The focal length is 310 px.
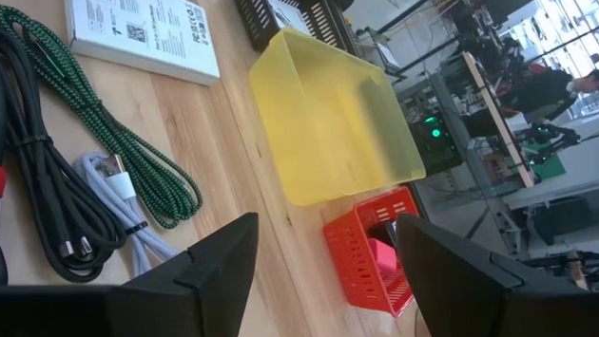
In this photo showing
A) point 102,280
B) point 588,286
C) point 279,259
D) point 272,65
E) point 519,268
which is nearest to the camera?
point 519,268

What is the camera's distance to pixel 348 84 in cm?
49.3

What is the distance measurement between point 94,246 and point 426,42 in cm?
338.6

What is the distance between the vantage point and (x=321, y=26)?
0.465m

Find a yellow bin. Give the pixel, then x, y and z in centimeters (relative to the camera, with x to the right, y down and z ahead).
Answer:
(333, 118), at (5.0, -7.5, 46.2)

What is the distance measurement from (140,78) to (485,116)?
291.3 cm

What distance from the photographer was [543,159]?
8.399 feet

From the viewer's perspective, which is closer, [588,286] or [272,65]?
[272,65]

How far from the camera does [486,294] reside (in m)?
0.063

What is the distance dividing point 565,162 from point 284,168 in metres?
4.801

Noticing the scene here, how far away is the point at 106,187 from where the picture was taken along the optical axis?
0.182 m

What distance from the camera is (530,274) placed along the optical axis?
6.3 centimetres

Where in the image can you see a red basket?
(376, 250)

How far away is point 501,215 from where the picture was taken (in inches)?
171.76

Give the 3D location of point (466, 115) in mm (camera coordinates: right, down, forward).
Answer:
(1449, -462, 2669)

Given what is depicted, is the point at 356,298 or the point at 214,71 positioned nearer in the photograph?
the point at 214,71

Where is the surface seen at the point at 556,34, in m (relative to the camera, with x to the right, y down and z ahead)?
(2.267, -1.182, 2.701)

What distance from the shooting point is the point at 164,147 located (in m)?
0.243

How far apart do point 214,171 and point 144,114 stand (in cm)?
7.1
